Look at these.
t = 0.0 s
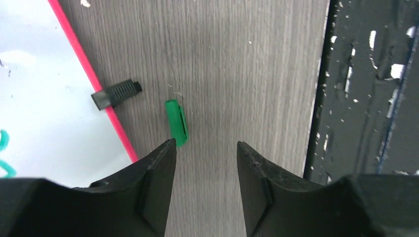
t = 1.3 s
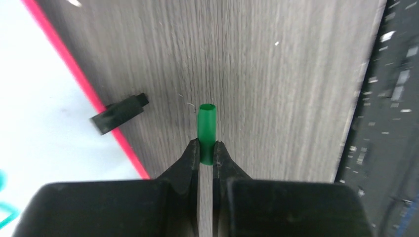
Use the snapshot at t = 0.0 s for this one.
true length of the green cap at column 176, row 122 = 4 cm
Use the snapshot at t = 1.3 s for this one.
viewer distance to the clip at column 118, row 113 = 14 cm
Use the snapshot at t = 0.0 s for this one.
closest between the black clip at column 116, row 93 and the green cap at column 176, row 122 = The black clip
